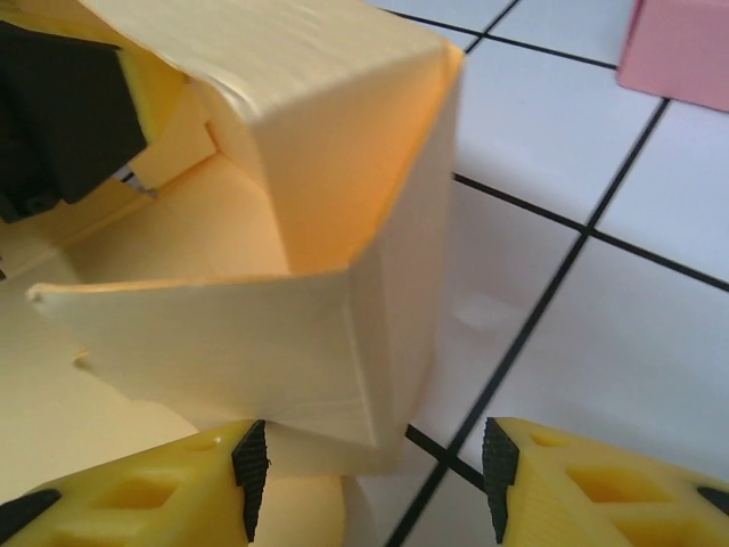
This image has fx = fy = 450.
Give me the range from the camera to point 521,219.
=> About 7.0 inches.
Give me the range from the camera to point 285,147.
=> Depth: 2.4 inches.
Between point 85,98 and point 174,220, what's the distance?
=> I get 2.6 inches.
